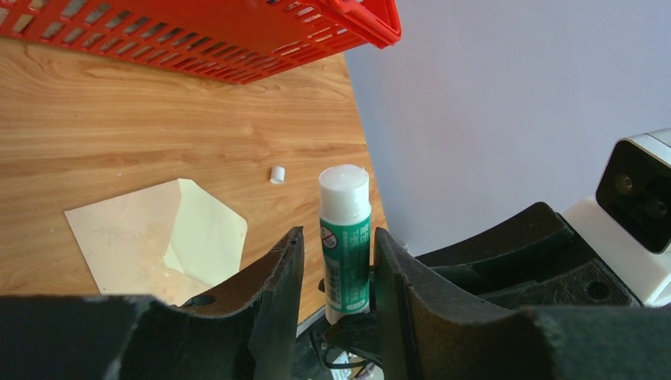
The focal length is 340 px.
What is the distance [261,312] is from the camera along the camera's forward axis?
0.070 m

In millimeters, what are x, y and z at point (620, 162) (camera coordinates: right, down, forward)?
(131, -14, 158)

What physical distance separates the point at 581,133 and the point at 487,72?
0.691 feet

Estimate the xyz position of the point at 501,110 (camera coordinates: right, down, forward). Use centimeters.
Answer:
(32.6, -16.9, 69.4)

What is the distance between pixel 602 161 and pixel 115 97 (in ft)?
2.508

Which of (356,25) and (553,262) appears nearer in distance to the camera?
(553,262)

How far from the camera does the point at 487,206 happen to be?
73.8 cm

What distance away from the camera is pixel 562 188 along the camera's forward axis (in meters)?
0.660

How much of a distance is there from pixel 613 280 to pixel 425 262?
7.6cm

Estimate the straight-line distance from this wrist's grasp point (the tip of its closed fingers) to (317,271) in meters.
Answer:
0.431

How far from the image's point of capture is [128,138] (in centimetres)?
35.5

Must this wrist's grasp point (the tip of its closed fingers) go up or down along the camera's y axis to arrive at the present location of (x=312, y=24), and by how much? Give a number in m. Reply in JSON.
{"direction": "up", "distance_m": 0.183}

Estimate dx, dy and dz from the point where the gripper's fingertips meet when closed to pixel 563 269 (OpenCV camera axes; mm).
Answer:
(105, 18, 9)

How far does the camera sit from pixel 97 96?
13.31 inches

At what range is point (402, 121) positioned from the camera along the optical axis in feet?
2.637

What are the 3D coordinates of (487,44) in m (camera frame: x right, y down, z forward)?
(0.296, -0.301, 0.689)

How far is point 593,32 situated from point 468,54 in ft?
0.699

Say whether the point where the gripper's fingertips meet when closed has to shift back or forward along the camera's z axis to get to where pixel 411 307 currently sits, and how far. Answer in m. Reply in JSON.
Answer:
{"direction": "back", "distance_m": 0.073}

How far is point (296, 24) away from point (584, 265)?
308 mm

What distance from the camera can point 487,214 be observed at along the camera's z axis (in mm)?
740

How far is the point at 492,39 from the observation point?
2.241 feet

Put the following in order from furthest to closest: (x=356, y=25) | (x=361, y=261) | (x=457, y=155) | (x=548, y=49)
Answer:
1. (x=457, y=155)
2. (x=548, y=49)
3. (x=356, y=25)
4. (x=361, y=261)

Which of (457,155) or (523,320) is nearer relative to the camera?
(523,320)

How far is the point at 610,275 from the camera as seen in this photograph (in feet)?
0.453

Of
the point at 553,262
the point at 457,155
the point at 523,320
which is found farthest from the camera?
the point at 457,155

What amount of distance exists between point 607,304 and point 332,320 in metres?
0.111
